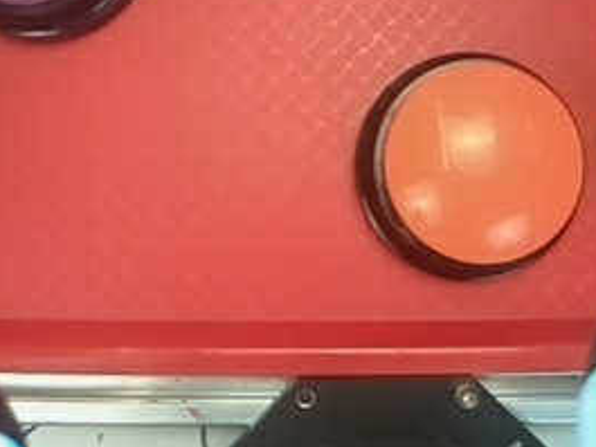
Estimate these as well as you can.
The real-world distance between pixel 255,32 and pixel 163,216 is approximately 83 mm.
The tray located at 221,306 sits 298 mm from the camera.
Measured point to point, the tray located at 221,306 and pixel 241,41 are 107 mm apart.
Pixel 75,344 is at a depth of 288 mm.
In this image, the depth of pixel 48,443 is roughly 310 mm.
